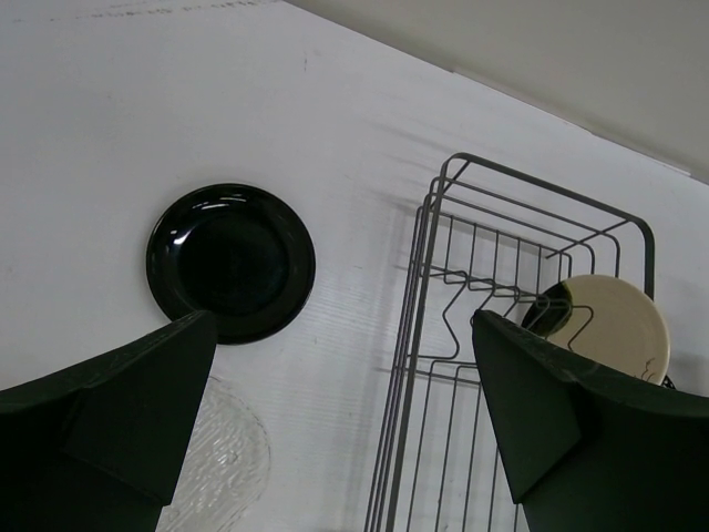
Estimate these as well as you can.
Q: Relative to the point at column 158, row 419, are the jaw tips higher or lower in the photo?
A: higher
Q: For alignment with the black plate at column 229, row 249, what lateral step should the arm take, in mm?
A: 113 left
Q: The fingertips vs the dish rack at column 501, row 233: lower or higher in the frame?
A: lower
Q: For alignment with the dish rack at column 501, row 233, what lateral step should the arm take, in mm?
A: 179 right
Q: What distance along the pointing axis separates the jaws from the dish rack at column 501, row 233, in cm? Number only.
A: 28.1
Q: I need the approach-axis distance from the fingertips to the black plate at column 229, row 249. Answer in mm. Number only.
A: 190
